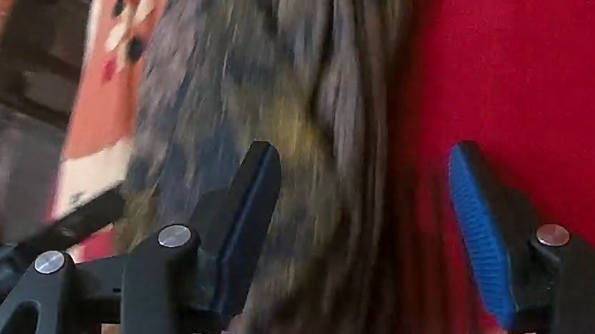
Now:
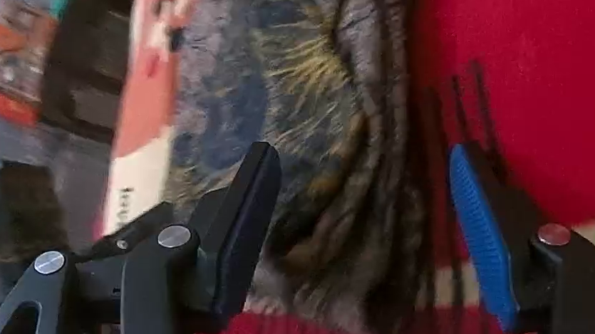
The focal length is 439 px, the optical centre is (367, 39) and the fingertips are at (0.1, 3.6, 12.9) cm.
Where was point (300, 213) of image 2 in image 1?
[276, 295]
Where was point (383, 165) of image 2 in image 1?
[359, 254]
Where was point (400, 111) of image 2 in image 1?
[380, 202]
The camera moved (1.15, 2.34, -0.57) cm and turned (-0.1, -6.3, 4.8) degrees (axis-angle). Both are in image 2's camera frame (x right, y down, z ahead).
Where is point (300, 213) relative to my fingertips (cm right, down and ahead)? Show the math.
Same point in image 1: (276, 295)
Lens distortion: too large to triangulate
Depth by eye ≈ 12.5 cm
Right of the camera ≈ -2.0 cm
Down from the camera ≈ 5.3 cm
Offset = (right, down, depth) - fingertips = (-2.0, 5.3, 12.5) - (0.1, 3.6, 12.9) = (-2.1, 1.7, -0.4) cm
Would closing now pinch that exact spot? maybe
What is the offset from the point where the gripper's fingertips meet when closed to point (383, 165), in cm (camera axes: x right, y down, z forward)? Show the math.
Same point in image 1: (359, 254)
Lens distortion: too large to triangulate
Depth by eye ≈ 12.7 cm
Right of the camera ≈ 0.5 cm
Down from the camera ≈ 3.8 cm
Offset = (right, down, depth) - fingertips = (0.5, 3.8, 12.7) - (0.1, 3.6, 12.9) = (0.4, 0.2, -0.2) cm
Would closing now pinch that exact spot? yes
